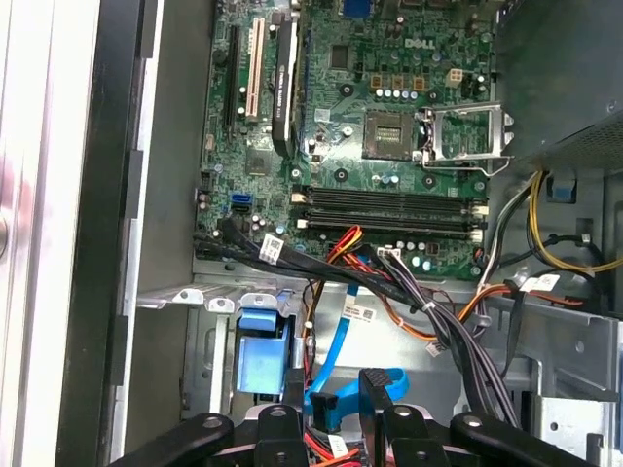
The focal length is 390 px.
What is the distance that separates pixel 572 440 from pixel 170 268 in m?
0.248

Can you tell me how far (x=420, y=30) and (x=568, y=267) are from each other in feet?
0.756

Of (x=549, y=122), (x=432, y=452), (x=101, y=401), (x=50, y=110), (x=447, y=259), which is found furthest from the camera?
(x=50, y=110)

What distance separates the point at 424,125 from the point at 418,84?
0.116 ft

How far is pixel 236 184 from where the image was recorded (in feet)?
1.077

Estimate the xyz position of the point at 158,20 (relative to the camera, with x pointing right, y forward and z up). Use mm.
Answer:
(-72, 182, 103)

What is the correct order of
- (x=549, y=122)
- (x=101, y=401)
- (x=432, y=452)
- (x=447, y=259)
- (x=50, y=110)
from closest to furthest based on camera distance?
(x=432, y=452) → (x=101, y=401) → (x=549, y=122) → (x=447, y=259) → (x=50, y=110)

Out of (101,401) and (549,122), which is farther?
(549,122)

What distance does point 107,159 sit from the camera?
172 mm

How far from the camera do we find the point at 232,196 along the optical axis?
0.320 m

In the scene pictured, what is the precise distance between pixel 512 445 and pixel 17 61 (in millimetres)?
466

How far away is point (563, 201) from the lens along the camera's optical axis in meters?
0.334

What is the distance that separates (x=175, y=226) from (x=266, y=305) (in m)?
0.125

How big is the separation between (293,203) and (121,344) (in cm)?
18.0

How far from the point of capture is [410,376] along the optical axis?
0.336 metres

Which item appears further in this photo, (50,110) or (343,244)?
(50,110)

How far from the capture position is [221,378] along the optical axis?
186 millimetres

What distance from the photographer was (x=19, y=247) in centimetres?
34.8

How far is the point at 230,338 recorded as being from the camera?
7.55 inches

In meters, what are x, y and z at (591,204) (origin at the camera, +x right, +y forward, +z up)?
(0.247, 0.334, 0.029)

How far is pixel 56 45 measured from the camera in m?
0.355

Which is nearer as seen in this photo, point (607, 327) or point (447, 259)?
point (607, 327)

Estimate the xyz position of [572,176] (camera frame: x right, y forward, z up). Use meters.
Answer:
(0.223, 0.323, 0.052)
